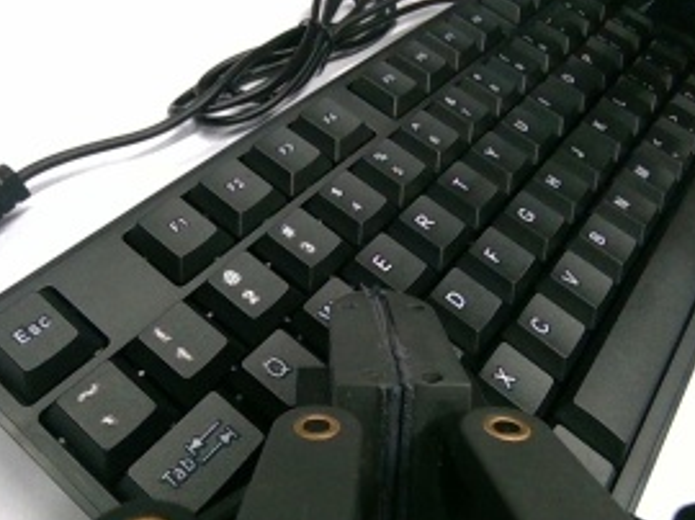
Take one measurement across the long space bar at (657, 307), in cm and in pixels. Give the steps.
Physical size: about 1.6 cm
Edge pixels: (630, 294), (686, 321)
Size in the image = sqrt((686 - 630)^2 + (321 - 294)^2) = 62 px
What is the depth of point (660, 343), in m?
0.137
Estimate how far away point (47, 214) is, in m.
0.150
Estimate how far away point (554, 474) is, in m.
0.060
